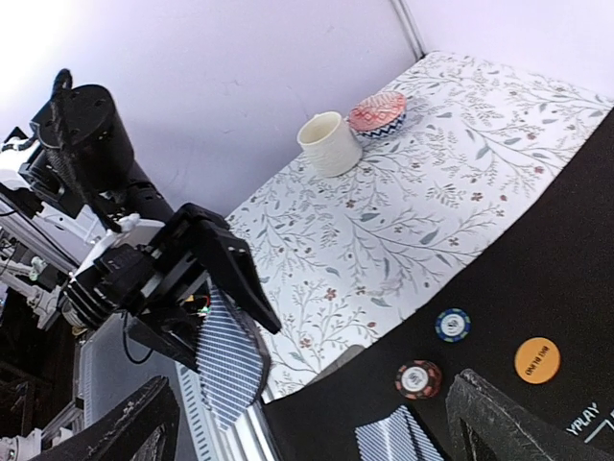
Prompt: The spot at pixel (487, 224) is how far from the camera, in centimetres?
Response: 38.4 centimetres

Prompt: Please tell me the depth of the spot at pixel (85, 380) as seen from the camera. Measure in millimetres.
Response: 658 millimetres

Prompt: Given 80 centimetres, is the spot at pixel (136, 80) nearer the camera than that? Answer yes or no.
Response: yes

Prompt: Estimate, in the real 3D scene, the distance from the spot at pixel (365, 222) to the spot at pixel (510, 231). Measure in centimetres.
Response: 22.0 centimetres

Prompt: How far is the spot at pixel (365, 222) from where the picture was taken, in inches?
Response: 19.7 inches

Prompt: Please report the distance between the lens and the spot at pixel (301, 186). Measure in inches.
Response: 25.3 inches

